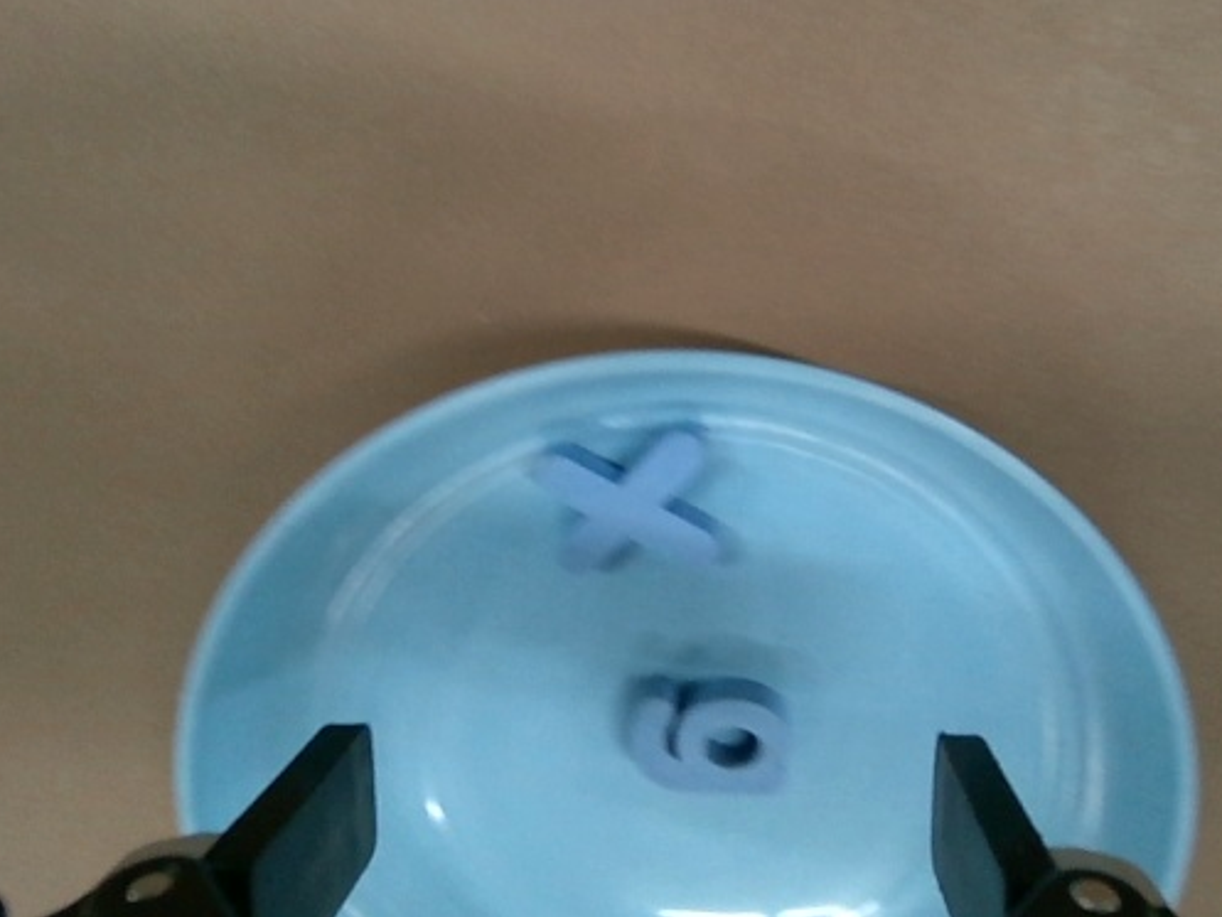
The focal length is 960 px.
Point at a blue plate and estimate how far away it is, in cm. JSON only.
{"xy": [851, 556], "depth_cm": 19.0}
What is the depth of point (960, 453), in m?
0.165
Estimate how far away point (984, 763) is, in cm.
13.7
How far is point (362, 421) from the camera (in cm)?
18.9
